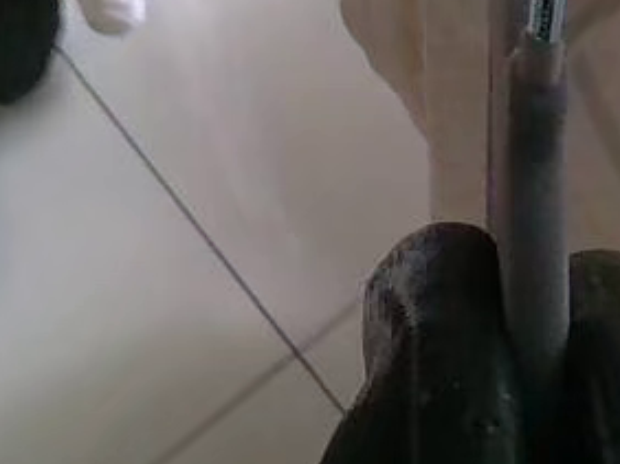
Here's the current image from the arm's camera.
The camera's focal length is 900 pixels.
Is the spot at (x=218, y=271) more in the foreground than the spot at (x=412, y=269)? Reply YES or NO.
NO

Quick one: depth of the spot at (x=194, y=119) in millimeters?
Its depth is about 835 mm.

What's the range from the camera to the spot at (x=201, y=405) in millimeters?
Close to 762 mm.

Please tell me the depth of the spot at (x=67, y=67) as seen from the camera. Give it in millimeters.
It's 868 mm away.

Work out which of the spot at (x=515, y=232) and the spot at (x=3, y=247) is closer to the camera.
The spot at (x=515, y=232), it seems.

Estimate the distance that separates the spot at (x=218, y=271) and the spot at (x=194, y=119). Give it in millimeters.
Straight line: 147 mm.

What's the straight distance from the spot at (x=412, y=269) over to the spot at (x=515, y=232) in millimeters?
Somewhere around 10 mm.

